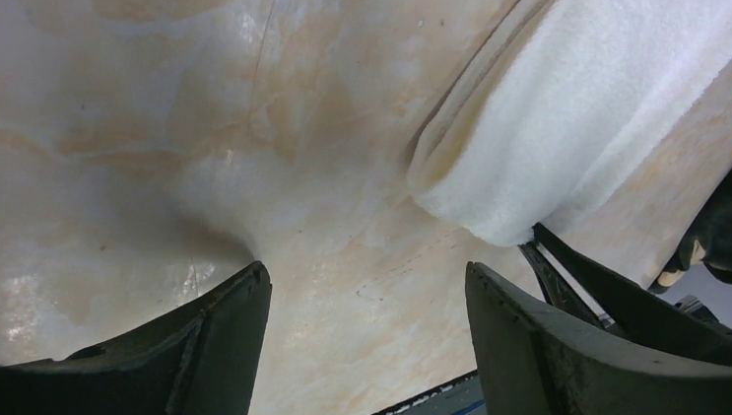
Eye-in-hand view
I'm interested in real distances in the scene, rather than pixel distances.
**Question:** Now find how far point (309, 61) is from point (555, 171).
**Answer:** I get 14.7 centimetres.

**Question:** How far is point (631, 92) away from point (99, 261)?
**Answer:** I get 23.8 centimetres.

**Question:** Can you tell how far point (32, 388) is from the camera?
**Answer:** Roughly 4.5 centimetres.

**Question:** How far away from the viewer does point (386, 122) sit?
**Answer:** The camera is 15.1 centimetres from point (386, 122).

